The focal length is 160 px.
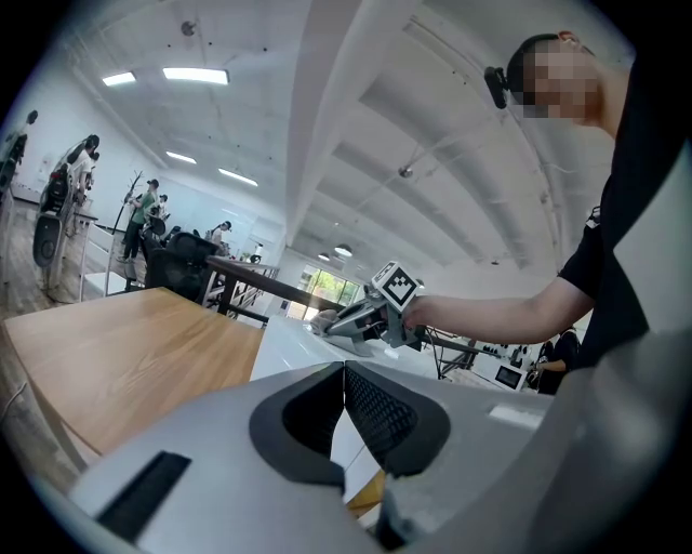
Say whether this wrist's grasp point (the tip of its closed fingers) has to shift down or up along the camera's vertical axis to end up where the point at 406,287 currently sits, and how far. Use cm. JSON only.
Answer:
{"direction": "up", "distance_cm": 3.9}

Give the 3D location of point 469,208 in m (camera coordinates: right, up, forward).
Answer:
(2.747, 1.571, 2.934)

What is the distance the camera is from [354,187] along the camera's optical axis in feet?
12.498

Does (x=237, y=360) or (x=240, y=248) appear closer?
(x=237, y=360)

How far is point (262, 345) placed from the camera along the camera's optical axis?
0.305 meters

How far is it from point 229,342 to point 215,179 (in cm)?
607.8

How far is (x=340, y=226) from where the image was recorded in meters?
5.906

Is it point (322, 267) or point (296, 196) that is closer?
point (296, 196)

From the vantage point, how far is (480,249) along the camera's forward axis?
407.9 cm

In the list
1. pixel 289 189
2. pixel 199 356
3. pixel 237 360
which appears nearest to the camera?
pixel 199 356

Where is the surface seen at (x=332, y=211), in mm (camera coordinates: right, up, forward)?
(-406, 2235, 5141)

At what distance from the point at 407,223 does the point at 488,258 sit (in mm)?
2958

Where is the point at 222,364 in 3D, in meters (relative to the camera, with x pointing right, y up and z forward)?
(-0.390, -0.270, 0.417)

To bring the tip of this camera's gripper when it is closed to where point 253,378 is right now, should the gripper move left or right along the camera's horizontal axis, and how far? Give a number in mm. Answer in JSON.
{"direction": "left", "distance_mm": 206}

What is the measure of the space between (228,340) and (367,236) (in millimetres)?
5800

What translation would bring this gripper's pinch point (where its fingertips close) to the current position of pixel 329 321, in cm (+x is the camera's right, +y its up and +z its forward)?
(-3.8, -2.9, 20.3)

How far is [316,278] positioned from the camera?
5910 millimetres

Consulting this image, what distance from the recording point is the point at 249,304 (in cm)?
283.9

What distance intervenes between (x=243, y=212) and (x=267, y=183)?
1.214m

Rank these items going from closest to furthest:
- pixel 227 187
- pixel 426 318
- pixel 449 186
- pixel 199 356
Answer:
1. pixel 426 318
2. pixel 199 356
3. pixel 449 186
4. pixel 227 187

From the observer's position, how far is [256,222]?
484.6cm

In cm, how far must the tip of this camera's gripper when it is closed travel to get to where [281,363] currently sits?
20.5

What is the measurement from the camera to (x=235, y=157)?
3.699 m

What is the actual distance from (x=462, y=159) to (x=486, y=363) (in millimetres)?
2996

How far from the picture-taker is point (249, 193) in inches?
177.34

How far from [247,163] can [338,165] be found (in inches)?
119.34
